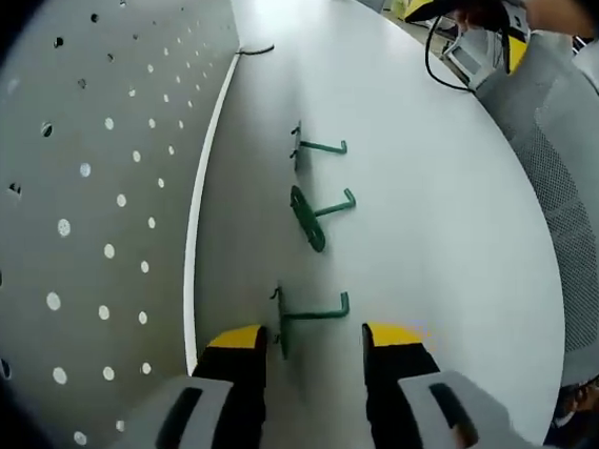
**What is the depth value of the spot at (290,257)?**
5.6 inches

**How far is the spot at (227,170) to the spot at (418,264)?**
6.3 inches

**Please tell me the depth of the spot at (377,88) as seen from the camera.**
8.3 inches

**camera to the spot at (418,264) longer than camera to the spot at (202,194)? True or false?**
False

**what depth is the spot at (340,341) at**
4.7 inches

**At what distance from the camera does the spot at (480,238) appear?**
5.3 inches

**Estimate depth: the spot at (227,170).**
6.8 inches

